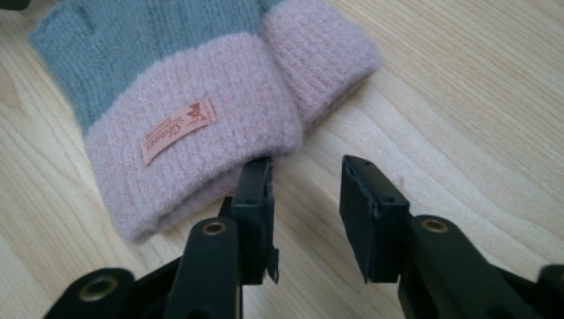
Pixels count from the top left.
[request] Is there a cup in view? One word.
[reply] No
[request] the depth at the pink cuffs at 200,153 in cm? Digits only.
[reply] 10.4
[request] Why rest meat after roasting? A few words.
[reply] To keep its juices in
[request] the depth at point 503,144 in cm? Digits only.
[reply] 12.8
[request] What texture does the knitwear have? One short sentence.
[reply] It has a fuzzy, ribbed knit texture.
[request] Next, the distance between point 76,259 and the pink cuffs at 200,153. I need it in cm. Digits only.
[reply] 7.5
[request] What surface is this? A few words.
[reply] A light wood-grain surface
